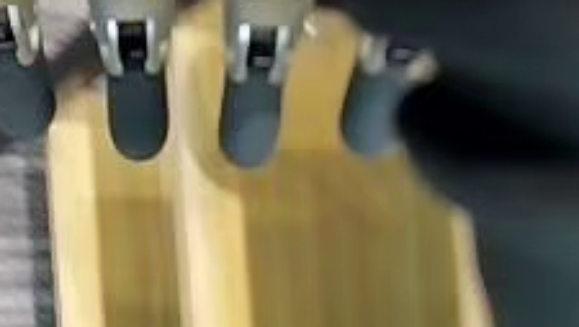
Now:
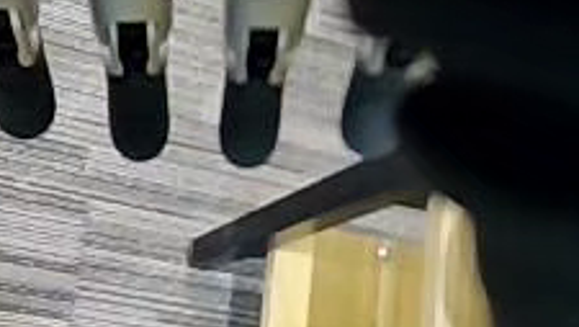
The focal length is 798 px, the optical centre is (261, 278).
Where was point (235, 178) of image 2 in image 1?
hidden
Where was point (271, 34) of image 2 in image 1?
on the gripper
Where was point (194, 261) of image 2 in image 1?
out of view
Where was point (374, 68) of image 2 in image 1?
on the gripper
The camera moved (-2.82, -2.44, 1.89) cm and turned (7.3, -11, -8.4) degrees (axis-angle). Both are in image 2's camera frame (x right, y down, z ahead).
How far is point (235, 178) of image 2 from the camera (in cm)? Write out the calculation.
Same point in image 1: hidden, so can't triangulate
Depth by eye ≈ 64.4 cm
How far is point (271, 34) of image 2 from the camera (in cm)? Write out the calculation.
Same point in image 1: it moves with the camera, so can't triangulate
Depth by eye ≈ 13.7 cm
